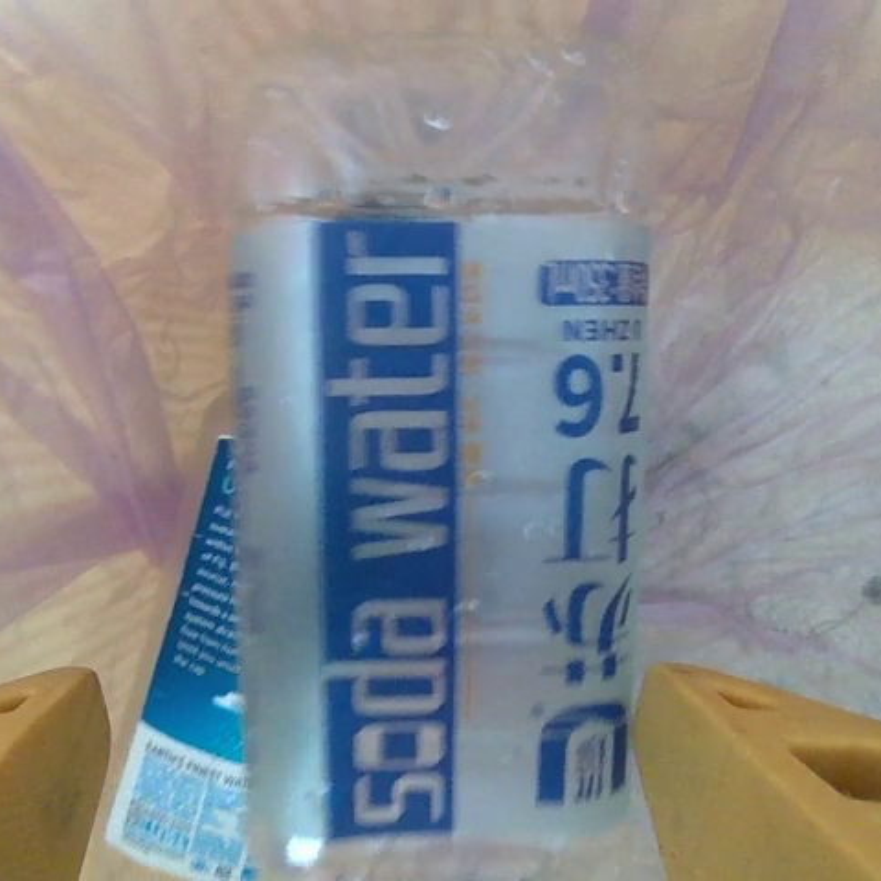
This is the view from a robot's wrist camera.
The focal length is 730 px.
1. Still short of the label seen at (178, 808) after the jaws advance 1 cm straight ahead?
yes
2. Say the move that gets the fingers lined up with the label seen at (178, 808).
3.7 cm left, 5.5 cm down
